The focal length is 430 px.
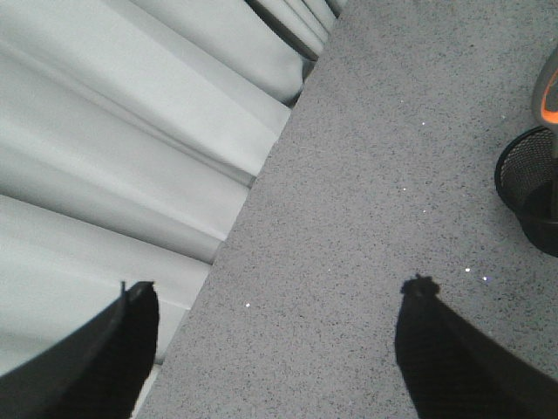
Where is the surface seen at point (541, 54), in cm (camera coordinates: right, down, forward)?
(29.5, -15.5, 48.9)

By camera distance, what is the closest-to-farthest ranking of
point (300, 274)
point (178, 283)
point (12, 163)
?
point (12, 163)
point (300, 274)
point (178, 283)

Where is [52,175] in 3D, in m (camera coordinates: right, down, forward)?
(-0.246, -0.019, 0.470)

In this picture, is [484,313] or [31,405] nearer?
[31,405]

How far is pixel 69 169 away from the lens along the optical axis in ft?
1.53

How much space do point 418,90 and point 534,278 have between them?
27.6 centimetres

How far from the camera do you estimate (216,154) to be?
62.1 centimetres

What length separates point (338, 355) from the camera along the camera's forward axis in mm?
472

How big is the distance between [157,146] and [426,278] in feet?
1.17

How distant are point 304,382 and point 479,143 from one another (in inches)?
13.03

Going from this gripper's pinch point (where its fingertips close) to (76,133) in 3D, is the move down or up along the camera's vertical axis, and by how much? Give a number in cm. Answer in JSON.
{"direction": "up", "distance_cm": 9.6}

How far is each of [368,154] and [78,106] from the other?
13.89 inches

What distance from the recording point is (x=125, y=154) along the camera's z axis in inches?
20.11

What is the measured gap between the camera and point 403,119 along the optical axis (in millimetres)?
561

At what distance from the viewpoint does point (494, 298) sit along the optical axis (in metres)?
0.41

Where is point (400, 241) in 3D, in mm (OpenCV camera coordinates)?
(137, 56, 489)

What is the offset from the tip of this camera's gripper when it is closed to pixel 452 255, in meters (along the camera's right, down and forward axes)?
(0.180, 0.033, 0.333)

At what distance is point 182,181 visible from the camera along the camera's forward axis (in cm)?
57.6

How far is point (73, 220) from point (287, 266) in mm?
263

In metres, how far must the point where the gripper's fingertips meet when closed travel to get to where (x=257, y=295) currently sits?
0.47

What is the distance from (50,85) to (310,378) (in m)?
0.42

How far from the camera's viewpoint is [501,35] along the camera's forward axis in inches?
20.89

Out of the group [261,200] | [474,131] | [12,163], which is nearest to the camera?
[12,163]

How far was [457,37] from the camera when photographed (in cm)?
56.7

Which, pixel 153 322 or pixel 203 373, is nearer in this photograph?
pixel 153 322

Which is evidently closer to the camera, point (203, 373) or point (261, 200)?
point (203, 373)

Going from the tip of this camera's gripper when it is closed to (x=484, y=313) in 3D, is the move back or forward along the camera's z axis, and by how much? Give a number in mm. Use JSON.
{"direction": "forward", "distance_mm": 293}
